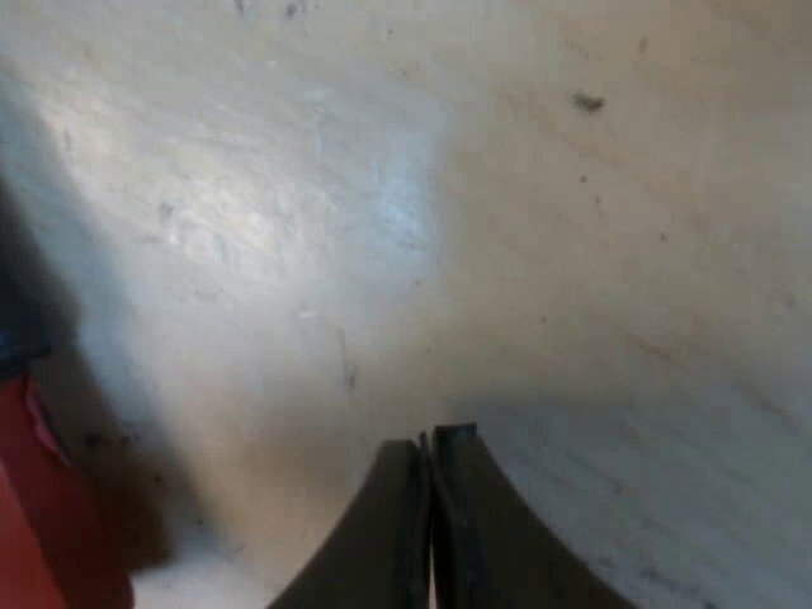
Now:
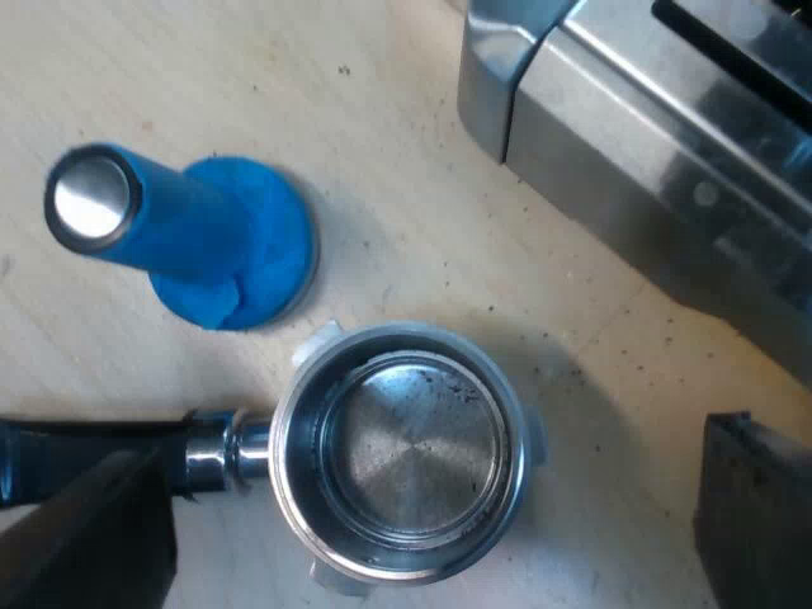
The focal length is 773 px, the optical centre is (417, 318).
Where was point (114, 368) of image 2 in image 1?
out of view
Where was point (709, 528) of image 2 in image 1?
on the gripper
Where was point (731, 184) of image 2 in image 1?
out of view
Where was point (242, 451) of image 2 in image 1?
out of view
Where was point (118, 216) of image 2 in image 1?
out of view
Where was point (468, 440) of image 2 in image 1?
out of view
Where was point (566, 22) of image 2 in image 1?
out of view
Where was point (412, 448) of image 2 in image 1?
out of view
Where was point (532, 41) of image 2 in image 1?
out of view
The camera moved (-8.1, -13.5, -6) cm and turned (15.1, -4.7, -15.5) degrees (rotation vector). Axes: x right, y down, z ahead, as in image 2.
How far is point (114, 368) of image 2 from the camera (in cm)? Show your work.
Match in image 1: out of view, so can't triangulate
Depth by eye: about 23.6 cm
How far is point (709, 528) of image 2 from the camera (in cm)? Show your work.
Match in image 1: it moves with the camera, so can't triangulate
Depth by eye: about 9.9 cm
